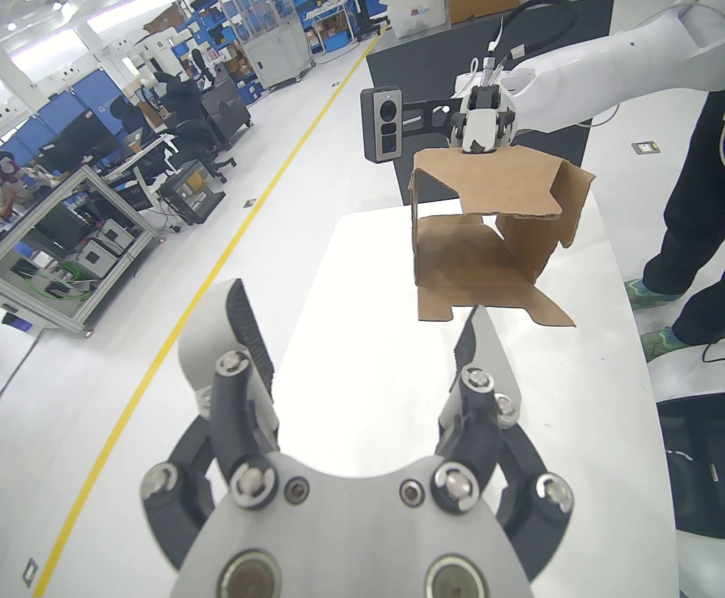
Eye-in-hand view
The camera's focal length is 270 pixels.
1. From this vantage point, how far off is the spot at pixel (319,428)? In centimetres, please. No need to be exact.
46 centimetres
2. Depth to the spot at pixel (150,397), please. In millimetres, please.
1562 millimetres
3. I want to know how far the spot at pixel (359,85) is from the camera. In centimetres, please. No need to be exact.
343 centimetres
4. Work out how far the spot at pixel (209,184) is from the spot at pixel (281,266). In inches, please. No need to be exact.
83 inches
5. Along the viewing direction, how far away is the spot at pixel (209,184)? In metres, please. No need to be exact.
3.13 metres
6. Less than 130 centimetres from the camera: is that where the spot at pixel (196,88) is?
no
